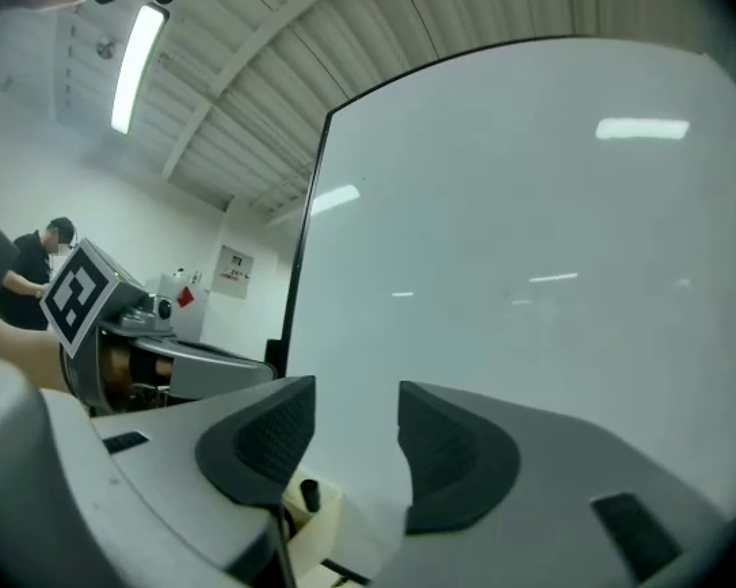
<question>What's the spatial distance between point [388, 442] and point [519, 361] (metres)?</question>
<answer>0.15 m</answer>
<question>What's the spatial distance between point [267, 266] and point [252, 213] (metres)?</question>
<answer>0.78 m</answer>
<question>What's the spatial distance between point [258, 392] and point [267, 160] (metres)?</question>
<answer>2.43 m</answer>
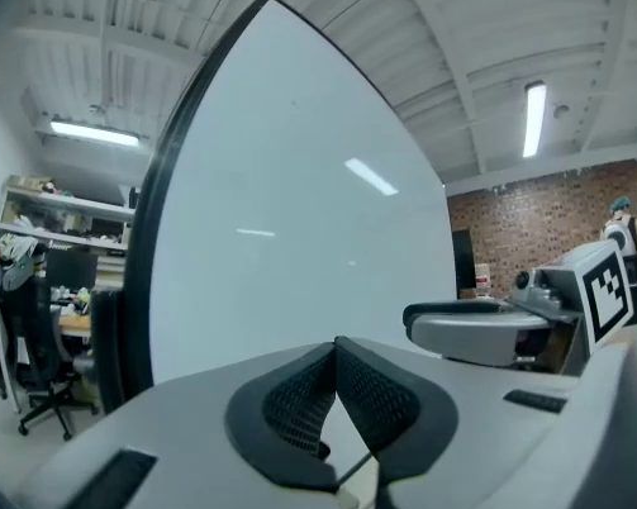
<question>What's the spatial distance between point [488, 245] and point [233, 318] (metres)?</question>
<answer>3.28 m</answer>
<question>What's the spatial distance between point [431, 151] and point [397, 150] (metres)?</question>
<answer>2.41 m</answer>
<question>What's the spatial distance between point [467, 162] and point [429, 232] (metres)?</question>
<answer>2.83 m</answer>
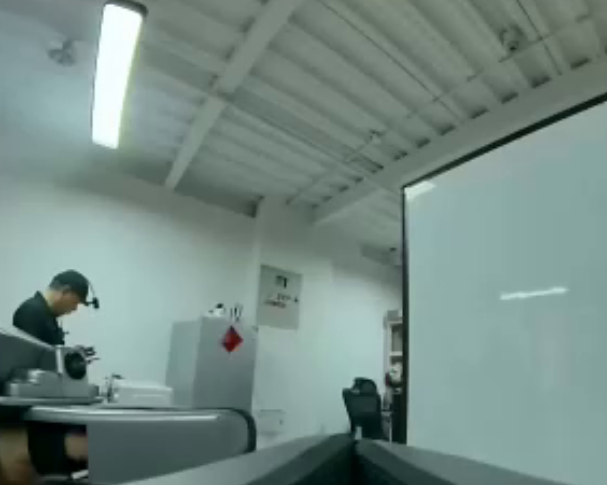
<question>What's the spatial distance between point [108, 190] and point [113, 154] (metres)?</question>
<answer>0.36 m</answer>
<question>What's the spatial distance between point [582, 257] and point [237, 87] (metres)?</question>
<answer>2.17 m</answer>
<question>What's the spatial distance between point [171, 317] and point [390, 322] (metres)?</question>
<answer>2.42 m</answer>
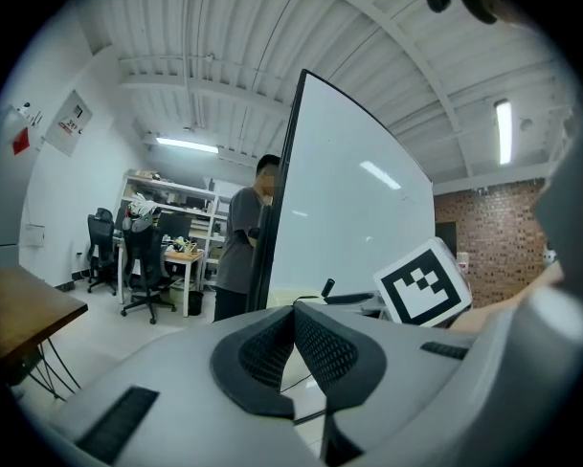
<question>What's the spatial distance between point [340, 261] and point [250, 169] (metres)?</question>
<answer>3.33 m</answer>
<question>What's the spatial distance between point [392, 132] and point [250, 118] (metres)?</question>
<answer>2.14 m</answer>
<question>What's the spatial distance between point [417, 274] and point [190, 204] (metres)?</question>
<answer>3.60 m</answer>
